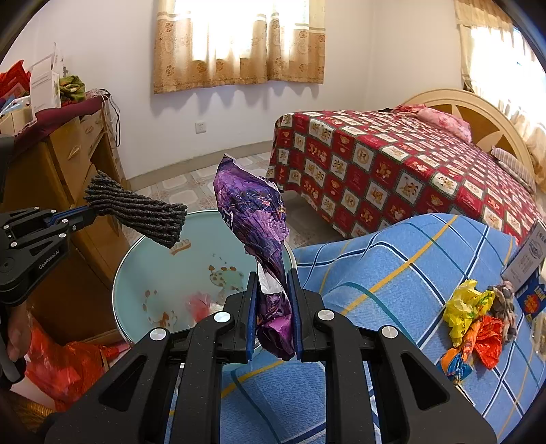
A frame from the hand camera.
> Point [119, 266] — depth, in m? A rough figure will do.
0.21 meters
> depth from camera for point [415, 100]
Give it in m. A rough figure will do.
1.70 meters
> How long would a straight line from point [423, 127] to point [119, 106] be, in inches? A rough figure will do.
87 inches
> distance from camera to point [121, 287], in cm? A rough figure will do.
20 centimeters
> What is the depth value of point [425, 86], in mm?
1521 millimeters
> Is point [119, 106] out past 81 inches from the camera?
no
